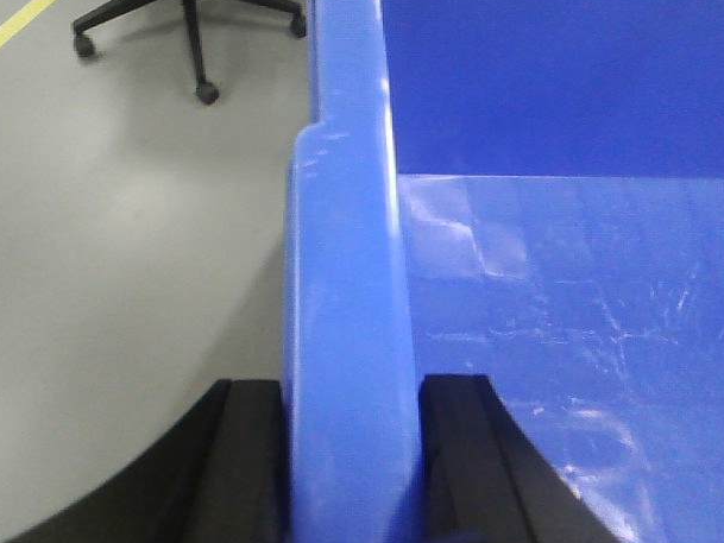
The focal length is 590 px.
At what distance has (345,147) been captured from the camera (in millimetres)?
123

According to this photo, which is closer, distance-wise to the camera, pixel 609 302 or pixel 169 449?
pixel 169 449

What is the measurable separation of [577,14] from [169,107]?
1.568 metres

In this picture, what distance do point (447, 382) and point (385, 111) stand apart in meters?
0.062

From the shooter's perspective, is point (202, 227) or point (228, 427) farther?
point (202, 227)

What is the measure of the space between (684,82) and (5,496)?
4.162 feet

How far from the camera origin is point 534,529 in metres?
0.072

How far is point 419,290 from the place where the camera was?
30.0 cm

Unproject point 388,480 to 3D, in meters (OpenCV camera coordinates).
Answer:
(0.004, 0.032, 0.094)

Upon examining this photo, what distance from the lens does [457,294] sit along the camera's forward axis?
30.2 centimetres

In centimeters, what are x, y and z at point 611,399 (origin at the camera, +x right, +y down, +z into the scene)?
(11.5, 5.9, 28.4)

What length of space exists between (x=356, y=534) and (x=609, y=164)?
10.97 inches

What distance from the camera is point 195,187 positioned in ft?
4.916

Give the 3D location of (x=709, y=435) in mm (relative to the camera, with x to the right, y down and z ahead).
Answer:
(157, 74, 281)

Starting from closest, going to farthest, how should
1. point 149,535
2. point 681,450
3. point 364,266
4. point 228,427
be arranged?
1. point 149,535
2. point 228,427
3. point 364,266
4. point 681,450

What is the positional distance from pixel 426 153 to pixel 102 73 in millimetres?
1677

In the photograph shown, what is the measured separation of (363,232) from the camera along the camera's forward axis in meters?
0.113

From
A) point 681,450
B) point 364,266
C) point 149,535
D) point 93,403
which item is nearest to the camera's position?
point 149,535

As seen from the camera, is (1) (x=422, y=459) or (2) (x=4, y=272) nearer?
(1) (x=422, y=459)

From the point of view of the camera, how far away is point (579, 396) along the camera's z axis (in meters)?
0.283

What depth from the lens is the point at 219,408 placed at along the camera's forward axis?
0.098m

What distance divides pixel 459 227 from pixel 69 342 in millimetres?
1179

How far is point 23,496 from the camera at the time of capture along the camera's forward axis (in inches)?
43.68
